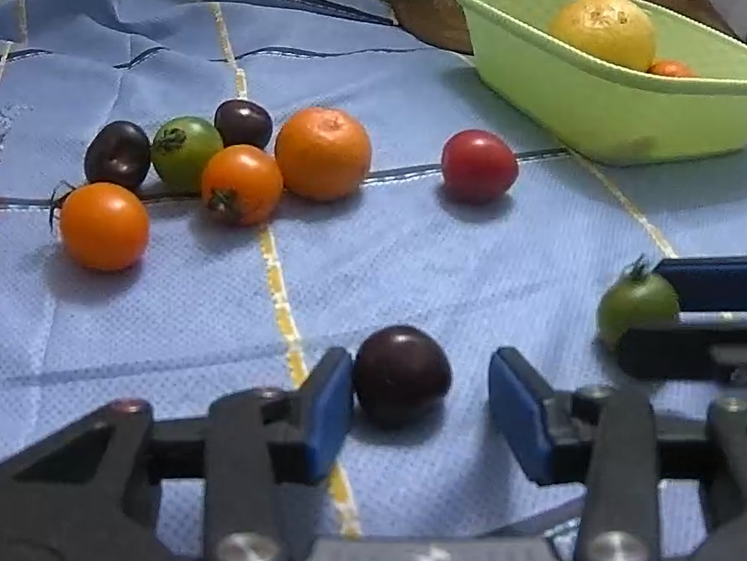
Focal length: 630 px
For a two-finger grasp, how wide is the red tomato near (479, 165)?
0.031 metres
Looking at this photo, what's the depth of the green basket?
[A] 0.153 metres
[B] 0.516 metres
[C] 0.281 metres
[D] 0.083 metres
C
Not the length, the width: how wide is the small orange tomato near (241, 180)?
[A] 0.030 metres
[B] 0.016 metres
A
